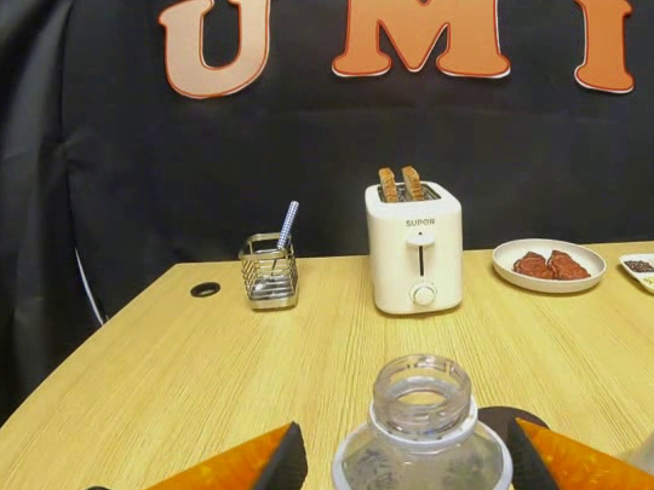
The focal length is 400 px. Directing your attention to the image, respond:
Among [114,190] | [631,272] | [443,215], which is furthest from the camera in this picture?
[114,190]

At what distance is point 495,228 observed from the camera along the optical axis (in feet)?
2.299

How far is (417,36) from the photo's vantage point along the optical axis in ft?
1.951

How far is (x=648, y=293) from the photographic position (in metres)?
0.434

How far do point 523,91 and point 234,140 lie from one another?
0.536m

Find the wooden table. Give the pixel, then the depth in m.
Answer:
[166,381], 0.370 m

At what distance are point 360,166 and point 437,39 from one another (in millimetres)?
302

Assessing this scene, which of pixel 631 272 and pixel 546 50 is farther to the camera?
pixel 546 50

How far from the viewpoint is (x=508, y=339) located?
0.388m

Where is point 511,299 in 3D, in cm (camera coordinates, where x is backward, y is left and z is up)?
(-47.3, -23.9, -8.1)

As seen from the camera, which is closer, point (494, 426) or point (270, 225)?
point (494, 426)

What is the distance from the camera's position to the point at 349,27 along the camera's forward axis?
60.1cm

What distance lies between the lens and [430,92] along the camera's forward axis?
2.062 ft

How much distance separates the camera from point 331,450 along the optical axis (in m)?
0.268

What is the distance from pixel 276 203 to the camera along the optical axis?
2.392 ft

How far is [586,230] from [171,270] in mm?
805

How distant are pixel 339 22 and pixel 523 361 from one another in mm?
668

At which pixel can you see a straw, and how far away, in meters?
(288, 224), 0.543 meters

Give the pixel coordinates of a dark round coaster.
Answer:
(535, 418)

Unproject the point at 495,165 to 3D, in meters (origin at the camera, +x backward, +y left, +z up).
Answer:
(-0.660, -0.300, 0.171)
